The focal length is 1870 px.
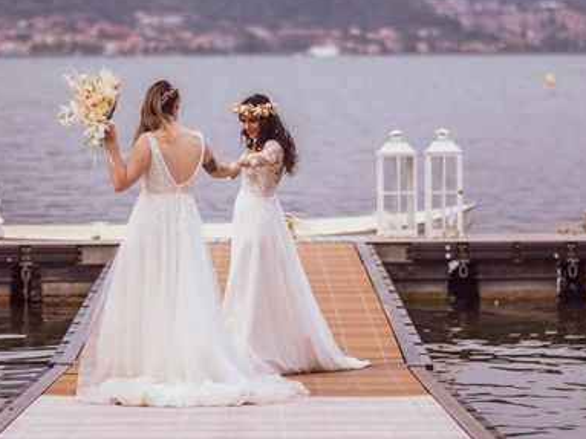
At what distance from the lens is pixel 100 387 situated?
14.7 meters

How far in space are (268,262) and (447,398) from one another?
8.23ft

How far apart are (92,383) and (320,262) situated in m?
9.64

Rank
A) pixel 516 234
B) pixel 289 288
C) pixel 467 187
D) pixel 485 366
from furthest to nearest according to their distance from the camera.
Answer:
pixel 467 187
pixel 516 234
pixel 485 366
pixel 289 288

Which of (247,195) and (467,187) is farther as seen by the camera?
(467,187)

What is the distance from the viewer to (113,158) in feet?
47.9

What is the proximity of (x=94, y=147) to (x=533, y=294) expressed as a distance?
13633 mm

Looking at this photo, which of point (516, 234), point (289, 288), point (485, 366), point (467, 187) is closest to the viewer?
point (289, 288)

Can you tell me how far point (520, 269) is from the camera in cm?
2713

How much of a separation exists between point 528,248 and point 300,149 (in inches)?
2044

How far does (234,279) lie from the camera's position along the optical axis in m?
16.5

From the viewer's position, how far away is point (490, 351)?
77.8 ft

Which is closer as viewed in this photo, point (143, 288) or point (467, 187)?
point (143, 288)

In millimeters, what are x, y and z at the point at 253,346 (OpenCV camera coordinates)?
(-346, 1106, 16275)

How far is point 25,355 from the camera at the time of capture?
23.1 meters

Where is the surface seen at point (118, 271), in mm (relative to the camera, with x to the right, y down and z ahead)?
(-1398, 417, 14947)

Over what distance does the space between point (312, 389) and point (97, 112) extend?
116 inches

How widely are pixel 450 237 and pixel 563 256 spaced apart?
5.31 feet

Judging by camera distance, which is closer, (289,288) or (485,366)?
(289,288)

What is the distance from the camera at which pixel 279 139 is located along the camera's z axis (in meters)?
16.4

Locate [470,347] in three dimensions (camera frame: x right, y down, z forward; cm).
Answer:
(227, 164, 2395)

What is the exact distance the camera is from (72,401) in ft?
48.4

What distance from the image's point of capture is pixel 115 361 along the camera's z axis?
14.9 m
